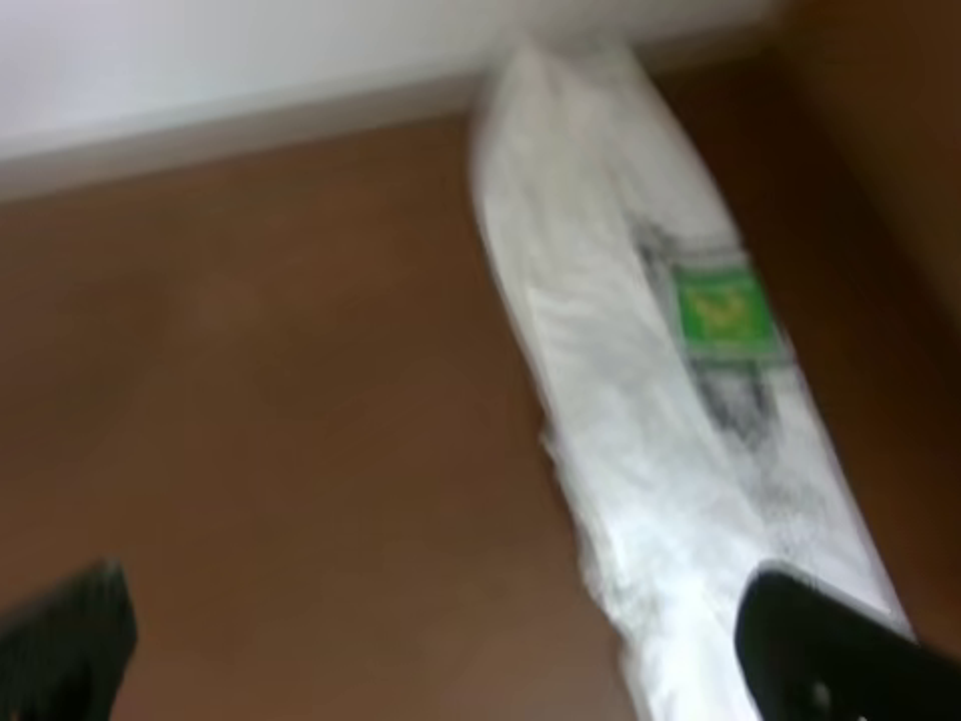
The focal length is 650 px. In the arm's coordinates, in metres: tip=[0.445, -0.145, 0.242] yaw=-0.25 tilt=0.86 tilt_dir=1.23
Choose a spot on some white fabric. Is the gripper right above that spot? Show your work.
White fabric: pixel (701, 507)
Going straight down, the gripper lands at: (380, 634)
Error right in the image ≈ 0.174 m
Error up in the image ≈ 0.067 m
Image right, in the arm's axes = (cos(yaw), sin(yaw)) = (cos(-0.25), sin(-0.25)) = (0.969, -0.247)
Image up, in the arm's axes = (-sin(yaw), cos(yaw)) = (0.247, 0.969)
Move = error right × image right + error up × image up = 0.174 × (0.969, -0.247) + 0.067 × (0.247, 0.969) = (0.185, 0.022) m
Target = tip + move = (0.445, -0.145) + (0.185, 0.022) = (0.630, -0.123) m
Distance to move = √(0.185² + 0.022²) = 0.186 m
Lined up (within 0.02 m)? 0.186 ≥ 0.02, so no
